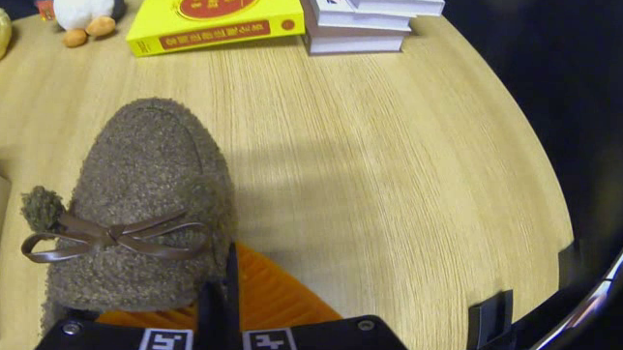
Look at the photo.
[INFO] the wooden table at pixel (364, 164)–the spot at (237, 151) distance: 13.6 centimeters
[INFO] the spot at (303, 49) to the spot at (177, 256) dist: 39.0 centimeters
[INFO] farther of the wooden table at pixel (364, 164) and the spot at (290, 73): The spot at (290, 73)
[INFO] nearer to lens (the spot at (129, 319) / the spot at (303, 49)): The spot at (129, 319)
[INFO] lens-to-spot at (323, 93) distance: 38.2 centimeters
